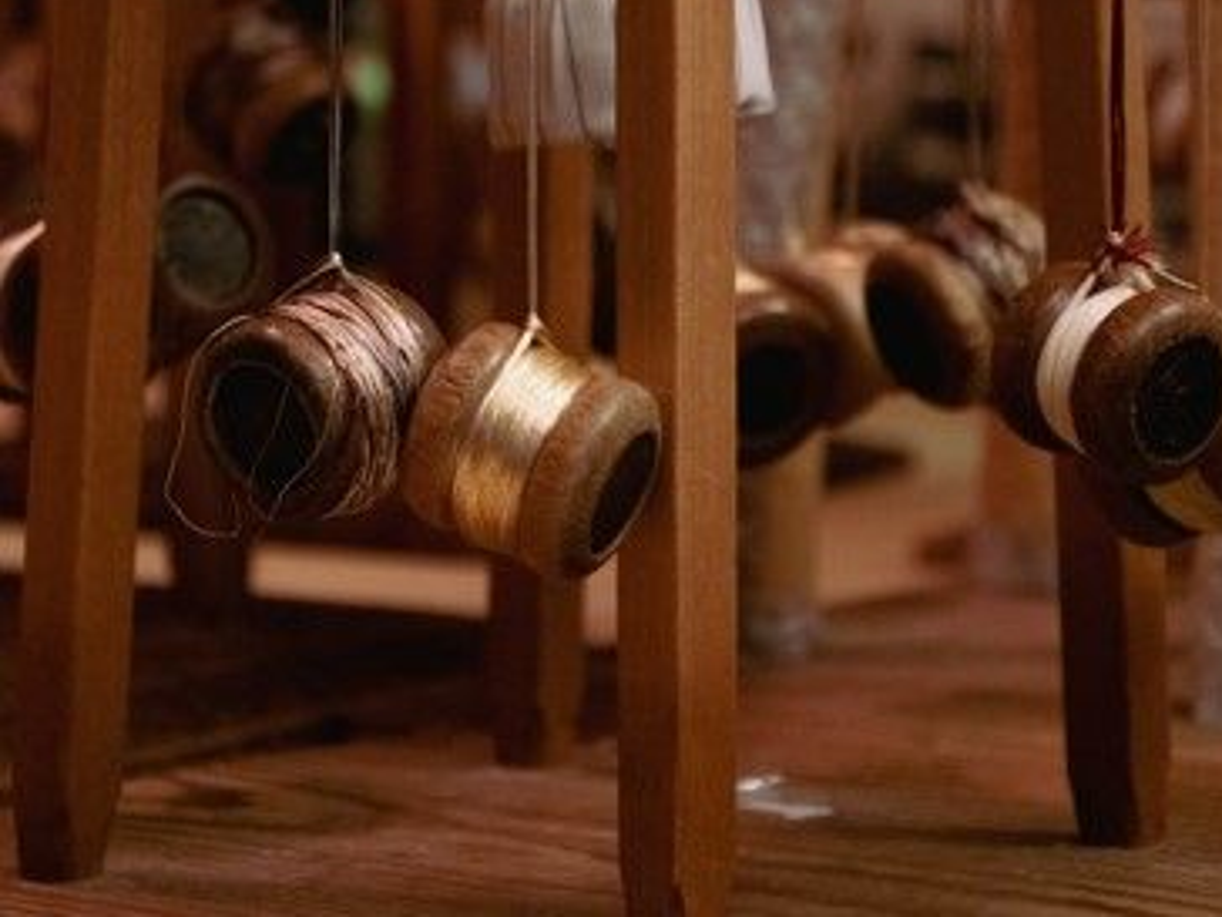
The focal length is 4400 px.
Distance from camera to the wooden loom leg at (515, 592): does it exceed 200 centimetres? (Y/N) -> N.
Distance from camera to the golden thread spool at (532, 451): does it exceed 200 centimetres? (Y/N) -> N.
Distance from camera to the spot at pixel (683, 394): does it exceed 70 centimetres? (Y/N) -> Y.
